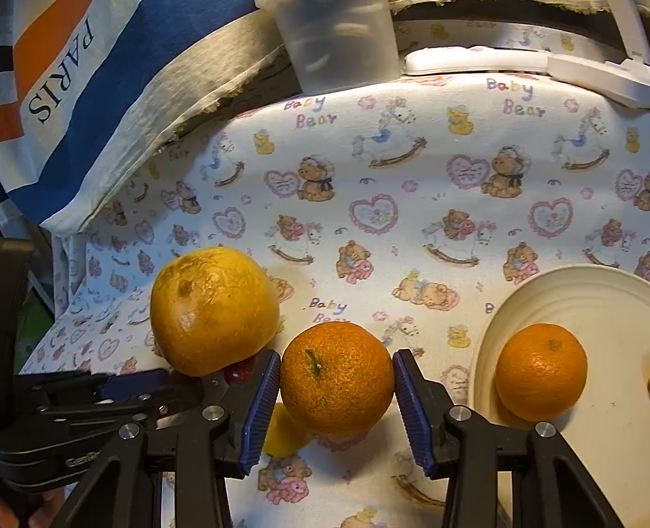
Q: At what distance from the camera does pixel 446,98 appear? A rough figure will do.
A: Approximately 14 centimetres
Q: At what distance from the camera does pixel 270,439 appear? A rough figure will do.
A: Approximately 13 centimetres
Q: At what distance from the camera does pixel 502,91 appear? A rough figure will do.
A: Approximately 13 centimetres
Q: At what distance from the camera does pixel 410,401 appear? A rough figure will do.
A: Approximately 9 centimetres
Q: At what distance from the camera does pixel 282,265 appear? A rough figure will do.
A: Approximately 26 centimetres
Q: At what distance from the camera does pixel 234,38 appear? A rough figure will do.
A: Approximately 16 centimetres
